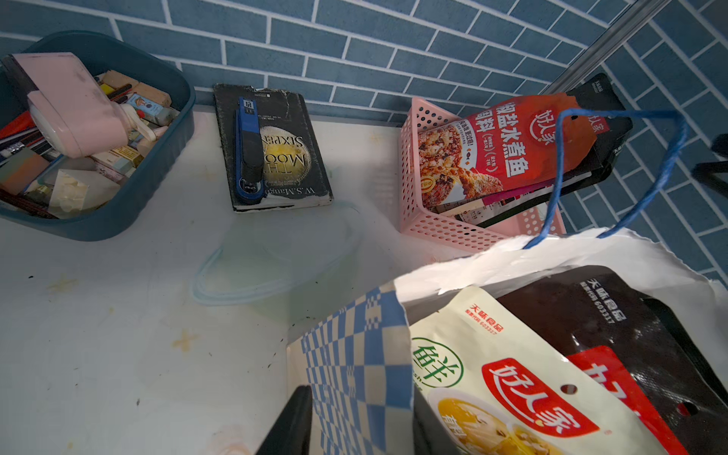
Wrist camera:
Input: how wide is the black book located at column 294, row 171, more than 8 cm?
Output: Yes
